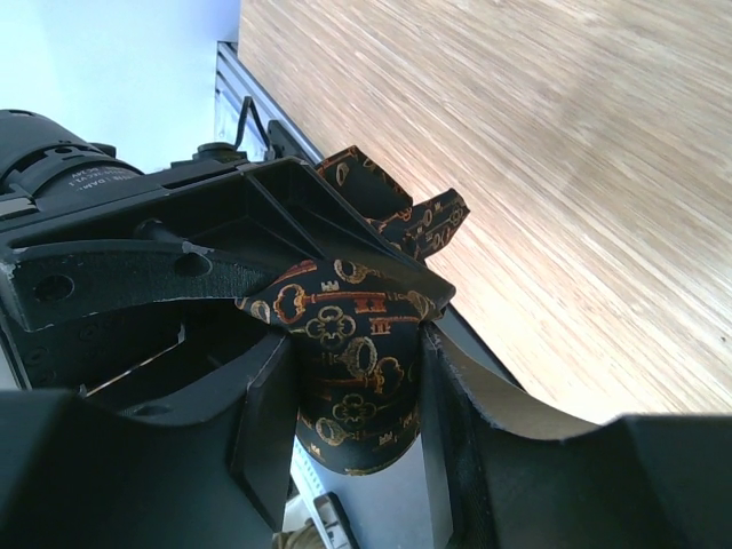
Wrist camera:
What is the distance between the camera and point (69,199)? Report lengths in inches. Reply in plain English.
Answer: From the viewpoint of this photo, point (69,199) is 4.9 inches away.
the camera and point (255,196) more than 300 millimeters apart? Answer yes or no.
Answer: no
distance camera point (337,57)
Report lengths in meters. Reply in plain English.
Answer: The z-distance from the camera to point (337,57) is 0.429 meters.
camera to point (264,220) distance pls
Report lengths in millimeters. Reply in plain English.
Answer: The camera sees point (264,220) at a depth of 155 millimeters.
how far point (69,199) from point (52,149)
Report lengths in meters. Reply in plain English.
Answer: In the real scene, point (69,199) and point (52,149) are separated by 0.066 meters, point to point.
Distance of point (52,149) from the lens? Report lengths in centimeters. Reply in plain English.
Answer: The camera is separated from point (52,149) by 17.2 centimeters.
